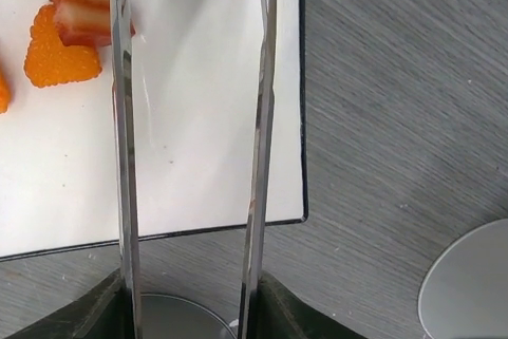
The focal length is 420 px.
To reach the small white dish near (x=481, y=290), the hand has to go right.
